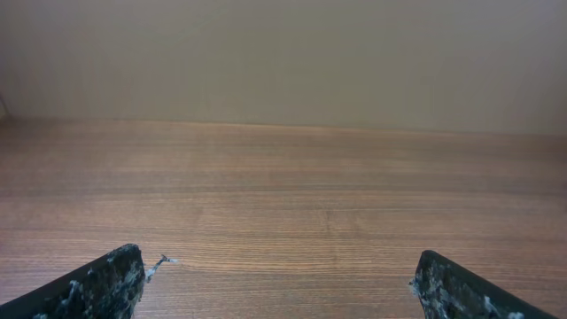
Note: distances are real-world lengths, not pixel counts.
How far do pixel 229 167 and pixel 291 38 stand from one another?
0.887 feet

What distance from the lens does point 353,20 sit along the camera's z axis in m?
0.53

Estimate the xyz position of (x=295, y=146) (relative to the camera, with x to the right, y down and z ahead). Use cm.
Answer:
(2.1, -2.6, 54.3)

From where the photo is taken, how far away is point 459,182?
0.47 m

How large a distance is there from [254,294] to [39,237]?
0.25 metres

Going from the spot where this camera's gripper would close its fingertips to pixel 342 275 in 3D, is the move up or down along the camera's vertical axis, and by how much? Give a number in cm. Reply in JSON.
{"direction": "down", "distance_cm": 8.5}

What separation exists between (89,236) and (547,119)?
0.89 m

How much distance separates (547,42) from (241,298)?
71.5 centimetres

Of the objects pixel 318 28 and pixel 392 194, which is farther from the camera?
pixel 318 28

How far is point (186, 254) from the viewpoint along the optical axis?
0.31 metres

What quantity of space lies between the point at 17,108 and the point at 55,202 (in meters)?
0.38

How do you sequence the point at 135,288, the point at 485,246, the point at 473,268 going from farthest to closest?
the point at 485,246
the point at 473,268
the point at 135,288

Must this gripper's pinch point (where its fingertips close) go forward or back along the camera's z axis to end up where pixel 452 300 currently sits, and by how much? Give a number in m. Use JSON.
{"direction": "back", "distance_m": 0.018}

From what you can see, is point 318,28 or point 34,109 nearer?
point 318,28

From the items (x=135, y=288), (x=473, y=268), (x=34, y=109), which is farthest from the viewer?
(x=34, y=109)

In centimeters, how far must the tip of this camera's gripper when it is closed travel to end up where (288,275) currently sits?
21.6

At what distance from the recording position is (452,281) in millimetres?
77

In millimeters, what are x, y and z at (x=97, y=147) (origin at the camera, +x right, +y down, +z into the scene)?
(-326, -23, 500)

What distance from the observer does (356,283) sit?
29.0 cm

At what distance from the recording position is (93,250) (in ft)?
1.01

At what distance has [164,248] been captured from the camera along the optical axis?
0.31 metres

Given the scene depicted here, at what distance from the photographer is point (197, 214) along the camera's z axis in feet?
1.20

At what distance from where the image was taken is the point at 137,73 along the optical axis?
0.57 m

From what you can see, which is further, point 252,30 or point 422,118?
point 422,118

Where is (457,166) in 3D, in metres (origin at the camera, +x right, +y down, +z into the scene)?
(0.311, 0.010, 0.512)

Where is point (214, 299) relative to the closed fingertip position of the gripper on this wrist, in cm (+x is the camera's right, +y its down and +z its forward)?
(-6.4, 9.5, 17.1)

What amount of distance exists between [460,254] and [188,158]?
16.29 inches
